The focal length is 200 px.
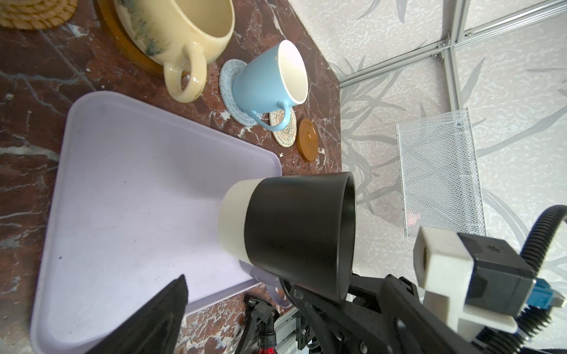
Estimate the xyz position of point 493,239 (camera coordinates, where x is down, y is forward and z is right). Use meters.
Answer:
(0.037, 0.124, 0.131)

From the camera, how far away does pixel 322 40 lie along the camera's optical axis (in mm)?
701

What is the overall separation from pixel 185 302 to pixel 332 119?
71.8 centimetres

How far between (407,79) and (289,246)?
86.8cm

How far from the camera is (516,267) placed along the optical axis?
0.104 m

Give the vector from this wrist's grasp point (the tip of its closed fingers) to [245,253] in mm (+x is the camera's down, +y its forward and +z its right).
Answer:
(7, 66, -29)

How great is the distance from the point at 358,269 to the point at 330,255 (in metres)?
0.756

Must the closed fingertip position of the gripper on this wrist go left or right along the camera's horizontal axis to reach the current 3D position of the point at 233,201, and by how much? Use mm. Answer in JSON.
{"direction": "left", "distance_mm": 42}

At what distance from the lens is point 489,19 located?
1.983 ft

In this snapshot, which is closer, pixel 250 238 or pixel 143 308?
pixel 143 308

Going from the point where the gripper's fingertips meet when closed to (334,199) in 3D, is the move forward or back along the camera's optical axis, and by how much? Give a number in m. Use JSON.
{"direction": "forward", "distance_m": 0.030}

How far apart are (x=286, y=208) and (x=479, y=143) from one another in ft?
2.555

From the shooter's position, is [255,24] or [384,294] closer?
[384,294]

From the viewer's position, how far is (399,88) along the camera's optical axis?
2.512ft

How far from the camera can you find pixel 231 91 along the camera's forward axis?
12.95 inches

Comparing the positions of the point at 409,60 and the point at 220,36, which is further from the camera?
the point at 409,60

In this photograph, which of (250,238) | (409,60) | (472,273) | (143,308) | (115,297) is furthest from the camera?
(409,60)

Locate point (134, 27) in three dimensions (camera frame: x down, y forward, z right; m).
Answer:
(-0.126, 0.179, -0.134)

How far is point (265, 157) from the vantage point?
1.283 feet

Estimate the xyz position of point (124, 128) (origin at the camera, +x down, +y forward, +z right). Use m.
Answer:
(-0.047, 0.206, -0.164)

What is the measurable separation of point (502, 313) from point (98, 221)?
11.95 inches

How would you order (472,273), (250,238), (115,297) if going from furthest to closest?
1. (115,297)
2. (250,238)
3. (472,273)

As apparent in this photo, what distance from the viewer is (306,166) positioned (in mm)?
539

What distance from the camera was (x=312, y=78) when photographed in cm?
60.9

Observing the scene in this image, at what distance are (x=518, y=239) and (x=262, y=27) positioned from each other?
833 millimetres

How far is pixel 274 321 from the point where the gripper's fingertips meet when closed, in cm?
31.5

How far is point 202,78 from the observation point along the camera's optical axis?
194mm
